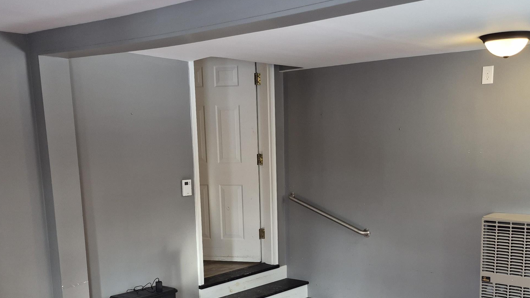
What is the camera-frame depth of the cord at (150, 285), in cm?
403.4
